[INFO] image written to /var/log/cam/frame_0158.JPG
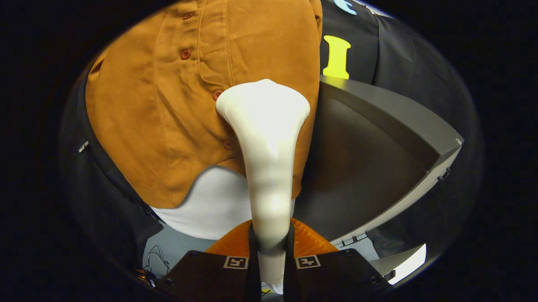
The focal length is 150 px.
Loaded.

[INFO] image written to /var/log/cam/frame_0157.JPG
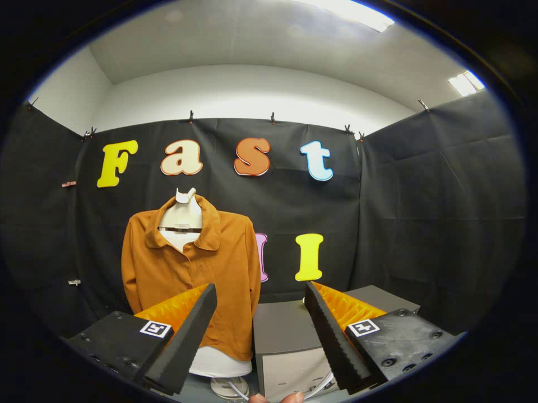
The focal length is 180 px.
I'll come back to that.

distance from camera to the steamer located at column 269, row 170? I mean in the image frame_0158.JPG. 10.6 cm
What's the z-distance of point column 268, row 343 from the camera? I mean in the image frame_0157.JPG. 33.2 cm
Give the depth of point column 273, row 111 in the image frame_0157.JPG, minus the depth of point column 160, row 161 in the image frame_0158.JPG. 92.4 cm
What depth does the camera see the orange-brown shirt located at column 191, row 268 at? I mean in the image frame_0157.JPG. 44.4 cm
